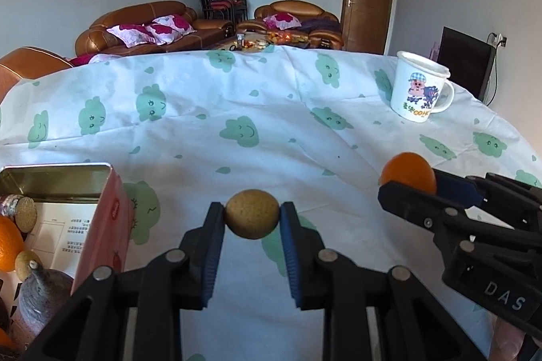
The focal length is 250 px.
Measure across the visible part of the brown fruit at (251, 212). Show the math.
Physical size ≈ 2.5 cm
Edges: (251, 189), (251, 240)
Size in the image = 240 - 189 = 51 px
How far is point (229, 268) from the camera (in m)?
0.149
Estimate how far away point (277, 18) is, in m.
3.175
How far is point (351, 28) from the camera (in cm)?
368.9
